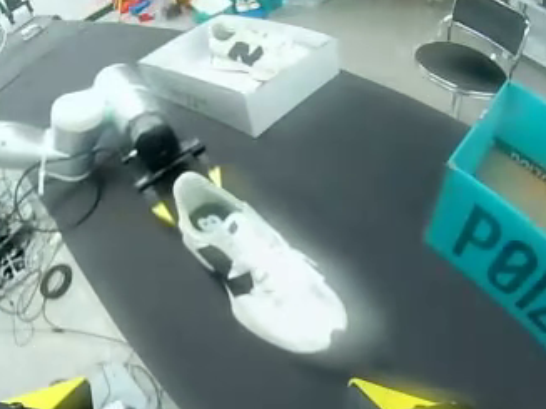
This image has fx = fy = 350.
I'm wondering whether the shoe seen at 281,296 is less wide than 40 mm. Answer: no
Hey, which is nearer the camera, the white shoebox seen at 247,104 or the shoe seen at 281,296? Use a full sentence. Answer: In the comparison between the white shoebox seen at 247,104 and the shoe seen at 281,296, the closer to the camera is the shoe.
